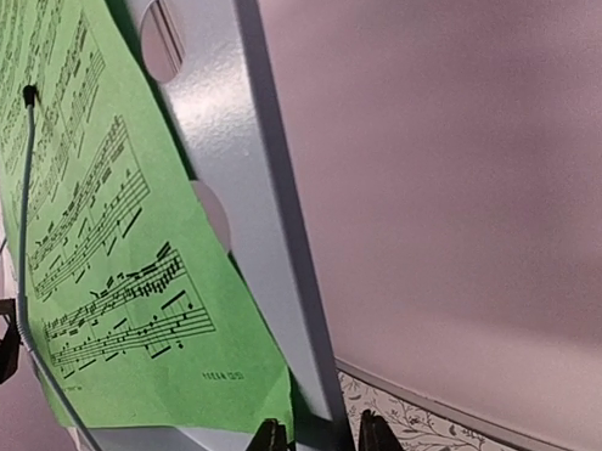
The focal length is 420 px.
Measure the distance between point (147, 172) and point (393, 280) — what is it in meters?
0.548

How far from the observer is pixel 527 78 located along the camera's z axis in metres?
0.310

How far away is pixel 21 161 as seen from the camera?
0.194m

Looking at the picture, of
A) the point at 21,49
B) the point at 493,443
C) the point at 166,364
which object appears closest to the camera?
the point at 166,364

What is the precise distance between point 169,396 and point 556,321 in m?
0.415

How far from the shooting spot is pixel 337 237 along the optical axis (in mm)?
687

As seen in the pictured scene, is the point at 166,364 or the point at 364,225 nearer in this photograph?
the point at 166,364

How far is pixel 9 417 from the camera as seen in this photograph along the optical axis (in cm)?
67.4

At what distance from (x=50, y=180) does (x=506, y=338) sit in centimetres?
50.6

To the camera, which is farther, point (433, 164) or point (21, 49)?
point (433, 164)

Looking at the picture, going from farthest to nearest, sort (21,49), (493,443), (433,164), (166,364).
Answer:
(493,443), (433,164), (21,49), (166,364)

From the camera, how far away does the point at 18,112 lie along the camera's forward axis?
187mm

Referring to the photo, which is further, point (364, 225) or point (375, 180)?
point (364, 225)

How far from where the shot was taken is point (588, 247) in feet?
1.074

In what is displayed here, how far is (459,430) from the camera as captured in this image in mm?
575

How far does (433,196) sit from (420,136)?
2.90 inches

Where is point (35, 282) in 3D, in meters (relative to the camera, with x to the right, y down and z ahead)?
(-0.159, 0.034, 0.213)

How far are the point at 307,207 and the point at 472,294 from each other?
0.333 m

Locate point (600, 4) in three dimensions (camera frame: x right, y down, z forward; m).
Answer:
(0.226, -0.169, 0.226)

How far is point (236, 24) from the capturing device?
6.9 centimetres

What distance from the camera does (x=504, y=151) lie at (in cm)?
36.6

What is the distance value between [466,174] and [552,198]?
101 millimetres

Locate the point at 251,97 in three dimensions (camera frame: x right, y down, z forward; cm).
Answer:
(-0.9, -2.3, 7.2)
